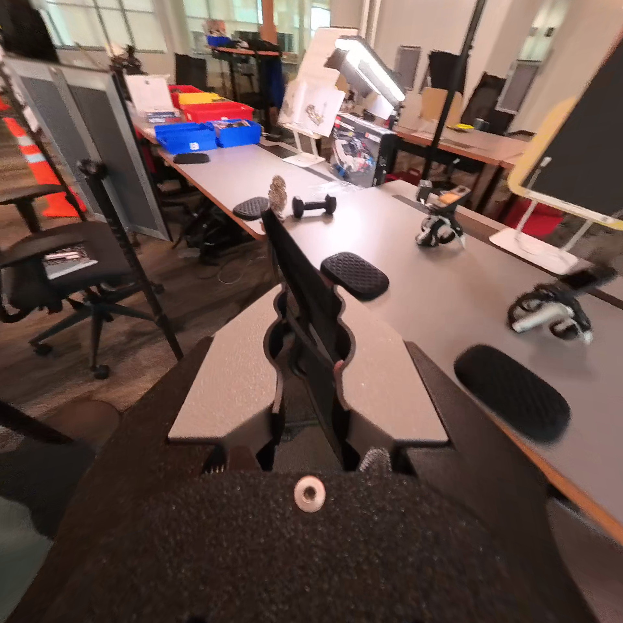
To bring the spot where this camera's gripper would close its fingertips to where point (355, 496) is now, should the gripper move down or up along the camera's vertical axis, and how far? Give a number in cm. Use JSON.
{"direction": "down", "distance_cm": 4.9}

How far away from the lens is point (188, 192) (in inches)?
111.46

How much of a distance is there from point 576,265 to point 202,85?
4.23 meters

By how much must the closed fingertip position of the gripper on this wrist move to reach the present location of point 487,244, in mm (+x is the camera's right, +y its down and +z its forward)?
(586, -208, 715)

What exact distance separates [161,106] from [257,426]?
8.538 ft

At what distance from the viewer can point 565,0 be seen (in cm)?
421.0

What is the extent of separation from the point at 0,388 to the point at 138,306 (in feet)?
2.25

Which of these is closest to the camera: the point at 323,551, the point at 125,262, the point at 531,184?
the point at 323,551

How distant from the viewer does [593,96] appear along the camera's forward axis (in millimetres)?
650

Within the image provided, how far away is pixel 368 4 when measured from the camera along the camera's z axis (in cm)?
459.0

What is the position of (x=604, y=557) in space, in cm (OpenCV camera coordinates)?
(62.7, 52.6, 55.9)

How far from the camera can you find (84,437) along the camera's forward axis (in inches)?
40.92

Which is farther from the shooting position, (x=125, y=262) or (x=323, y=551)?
(x=125, y=262)

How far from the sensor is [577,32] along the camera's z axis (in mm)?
4689

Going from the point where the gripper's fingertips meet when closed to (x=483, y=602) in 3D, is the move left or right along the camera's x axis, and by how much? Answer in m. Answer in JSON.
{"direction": "right", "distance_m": 0.025}

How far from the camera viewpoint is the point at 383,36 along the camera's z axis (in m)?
4.70

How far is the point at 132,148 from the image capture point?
1.629 ft

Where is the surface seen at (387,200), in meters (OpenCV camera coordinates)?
(0.312, -0.455, 1.066)

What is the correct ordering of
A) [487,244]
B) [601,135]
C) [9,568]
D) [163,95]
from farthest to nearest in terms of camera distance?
[163,95] → [487,244] → [601,135] → [9,568]

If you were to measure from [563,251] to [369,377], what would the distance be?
1102mm

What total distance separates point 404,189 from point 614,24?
7.09 metres

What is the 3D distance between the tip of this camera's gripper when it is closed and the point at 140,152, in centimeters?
56.1

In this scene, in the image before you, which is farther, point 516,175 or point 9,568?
point 516,175

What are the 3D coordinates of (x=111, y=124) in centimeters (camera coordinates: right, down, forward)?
(-36.4, -34.1, 47.6)

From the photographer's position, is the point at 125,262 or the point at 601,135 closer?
the point at 601,135

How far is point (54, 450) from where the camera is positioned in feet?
1.46

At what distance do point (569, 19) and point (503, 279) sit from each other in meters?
7.36
